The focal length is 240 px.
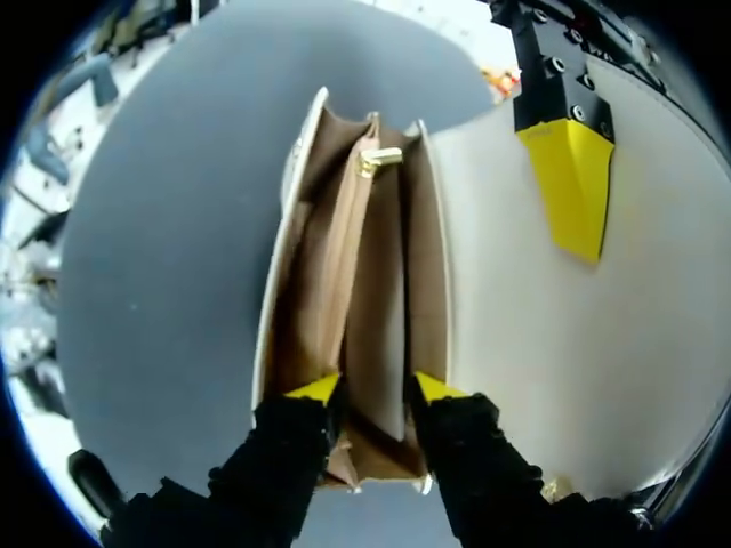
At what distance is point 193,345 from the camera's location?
0.145 metres

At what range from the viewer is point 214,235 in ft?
0.532

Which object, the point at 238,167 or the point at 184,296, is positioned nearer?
the point at 184,296

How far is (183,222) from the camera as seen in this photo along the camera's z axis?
0.150 meters

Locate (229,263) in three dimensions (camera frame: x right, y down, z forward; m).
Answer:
(-0.116, -0.016, 0.166)

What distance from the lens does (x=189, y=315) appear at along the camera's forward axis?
146 mm

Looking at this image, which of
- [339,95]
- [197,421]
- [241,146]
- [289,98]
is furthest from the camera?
[339,95]

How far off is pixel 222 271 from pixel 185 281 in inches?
1.33

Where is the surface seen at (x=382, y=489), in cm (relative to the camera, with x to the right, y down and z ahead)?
(0.6, 22.4, 19.4)

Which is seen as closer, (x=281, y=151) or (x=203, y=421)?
(x=203, y=421)

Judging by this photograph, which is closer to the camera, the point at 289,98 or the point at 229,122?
the point at 229,122

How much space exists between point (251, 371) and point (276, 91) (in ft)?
0.957

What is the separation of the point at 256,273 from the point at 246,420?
0.401 feet

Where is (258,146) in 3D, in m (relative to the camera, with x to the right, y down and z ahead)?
(-0.112, -0.130, 0.184)

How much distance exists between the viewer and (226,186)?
0.169 metres

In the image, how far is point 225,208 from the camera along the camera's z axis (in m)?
0.168

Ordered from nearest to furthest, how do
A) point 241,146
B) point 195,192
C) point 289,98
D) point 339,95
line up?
point 195,192 < point 241,146 < point 289,98 < point 339,95

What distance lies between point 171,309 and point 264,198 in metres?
0.122

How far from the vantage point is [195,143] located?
0.508ft

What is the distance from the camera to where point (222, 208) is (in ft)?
0.547

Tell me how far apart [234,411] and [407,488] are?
209 mm

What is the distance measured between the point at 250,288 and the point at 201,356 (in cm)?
7.0

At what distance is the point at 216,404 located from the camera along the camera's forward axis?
0.145 m
